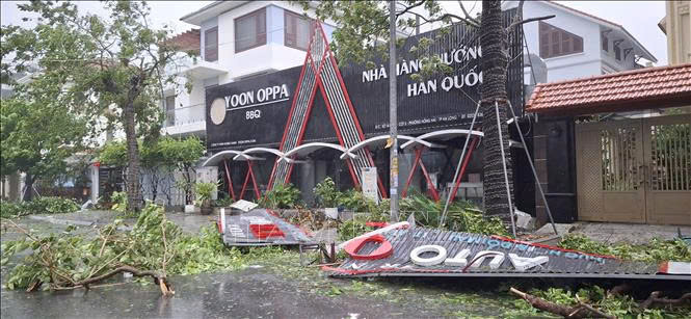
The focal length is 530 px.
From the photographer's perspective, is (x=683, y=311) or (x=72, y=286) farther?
(x=72, y=286)

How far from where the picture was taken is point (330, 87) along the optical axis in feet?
59.3

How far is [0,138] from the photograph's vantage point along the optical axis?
2623 cm

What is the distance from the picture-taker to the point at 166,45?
19047mm

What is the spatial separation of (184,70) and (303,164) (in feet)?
32.2

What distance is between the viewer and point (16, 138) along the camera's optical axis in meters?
25.3

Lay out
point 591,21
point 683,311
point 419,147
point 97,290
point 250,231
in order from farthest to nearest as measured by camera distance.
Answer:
point 591,21 → point 419,147 → point 250,231 → point 97,290 → point 683,311

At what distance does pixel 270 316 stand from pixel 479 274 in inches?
102

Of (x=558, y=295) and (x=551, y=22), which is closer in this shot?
(x=558, y=295)

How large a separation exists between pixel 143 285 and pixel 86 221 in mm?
13746

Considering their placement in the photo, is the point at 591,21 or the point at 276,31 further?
the point at 276,31

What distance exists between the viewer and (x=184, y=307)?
22.6 ft

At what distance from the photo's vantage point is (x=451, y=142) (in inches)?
615

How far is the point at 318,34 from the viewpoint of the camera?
18.9m

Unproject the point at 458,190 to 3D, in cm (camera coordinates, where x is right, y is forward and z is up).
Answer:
(335, 1566, -92)

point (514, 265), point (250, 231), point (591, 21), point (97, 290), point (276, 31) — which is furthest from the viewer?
point (276, 31)

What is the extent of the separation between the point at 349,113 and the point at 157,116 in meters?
8.56

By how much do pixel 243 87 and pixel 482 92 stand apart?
1300 cm

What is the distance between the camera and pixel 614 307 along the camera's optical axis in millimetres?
5711

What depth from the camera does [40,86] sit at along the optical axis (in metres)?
17.0

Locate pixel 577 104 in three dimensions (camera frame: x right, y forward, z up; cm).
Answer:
(504, 1152, 120)

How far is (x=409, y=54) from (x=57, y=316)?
11946mm

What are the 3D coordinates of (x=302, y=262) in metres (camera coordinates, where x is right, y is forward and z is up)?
(-0.76, 9.52, -1.85)
